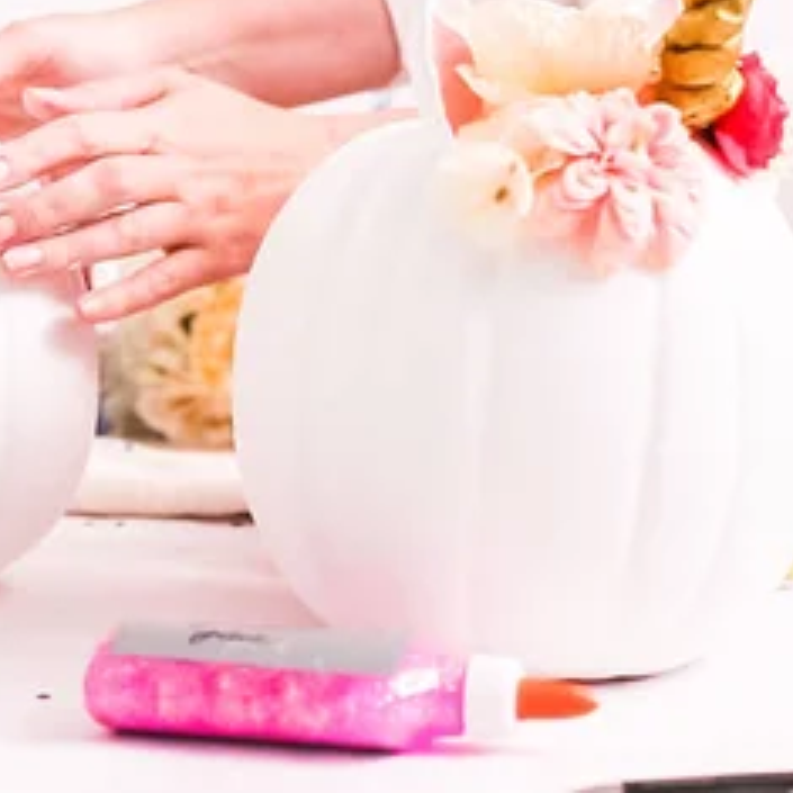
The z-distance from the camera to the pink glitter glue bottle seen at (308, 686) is 4 feet.
